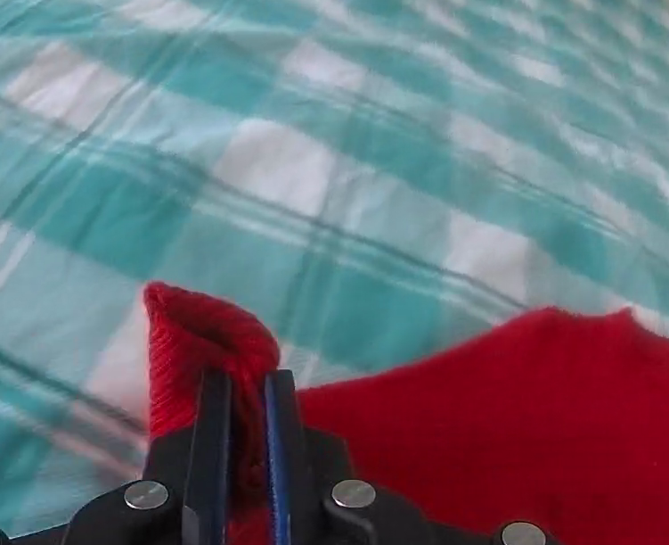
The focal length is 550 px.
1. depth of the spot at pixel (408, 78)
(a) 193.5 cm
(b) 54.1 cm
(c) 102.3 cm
b
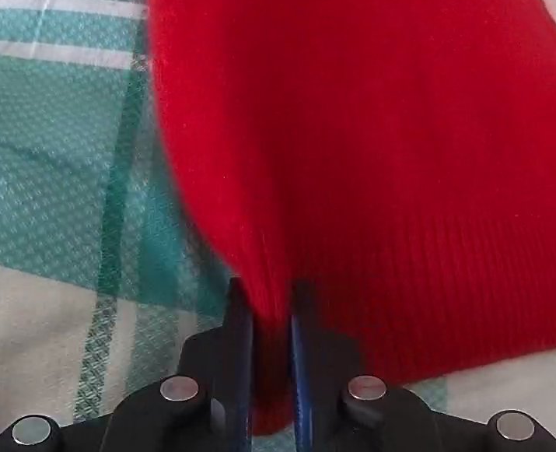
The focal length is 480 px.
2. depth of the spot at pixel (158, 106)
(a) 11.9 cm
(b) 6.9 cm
a
